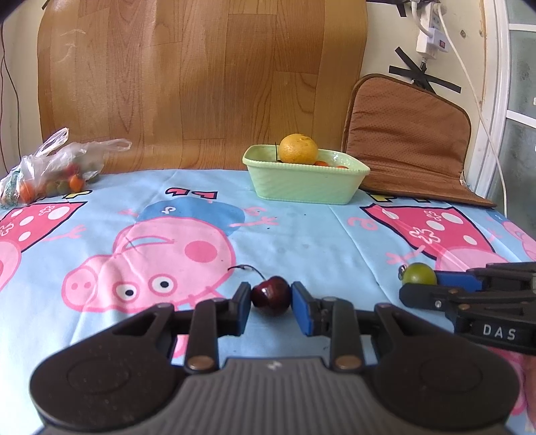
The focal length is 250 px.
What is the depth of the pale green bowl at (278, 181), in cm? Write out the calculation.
Real span ≈ 15.2 cm
Opposite edges: (248, 170), (362, 180)
Span in pixels = sqrt((362 - 248)^2 + (180 - 170)^2) = 114 px
Depth = focal length * real span / span in pixels = 250 * 15.2 / 114 = 33.3 cm
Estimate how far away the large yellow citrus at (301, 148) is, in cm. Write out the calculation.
Real span ≈ 6.6 cm
Opposite edges: (279, 147), (318, 150)
Span in pixels = sqrt((318 - 279)^2 + (150 - 147)^2) = 39 px
Depth = focal length * real span / span in pixels = 250 * 6.6 / 39 = 42.3 cm
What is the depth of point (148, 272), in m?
0.19
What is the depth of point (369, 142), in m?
0.49
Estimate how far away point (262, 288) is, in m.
0.14
